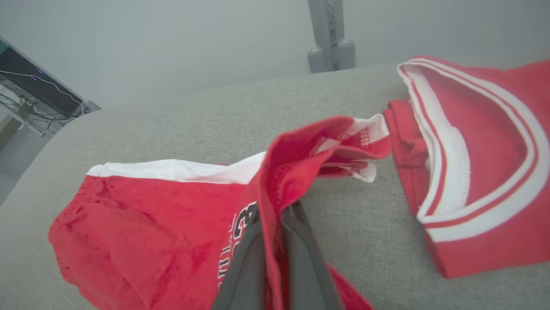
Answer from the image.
distance camera to the point at (x=149, y=54)	616 millimeters
distance to the point at (x=420, y=116) minus distance to the point at (x=444, y=245)	47 millimeters
sensor-to-point at (x=166, y=196) distance	218 millimeters
deeper of the point at (x=412, y=288) and the point at (x=505, y=65)	the point at (x=505, y=65)
the point at (x=475, y=197) distance from lens	125 millimeters
the point at (x=444, y=245) ↔ the point at (x=420, y=116) distance	102 millimeters
3D dist the point at (x=505, y=65) to the point at (x=149, y=54)	770 millimeters
